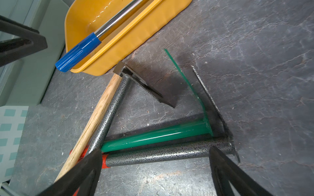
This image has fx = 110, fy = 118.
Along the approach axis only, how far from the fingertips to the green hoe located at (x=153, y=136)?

8.3 cm

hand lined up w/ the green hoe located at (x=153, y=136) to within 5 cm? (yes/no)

no

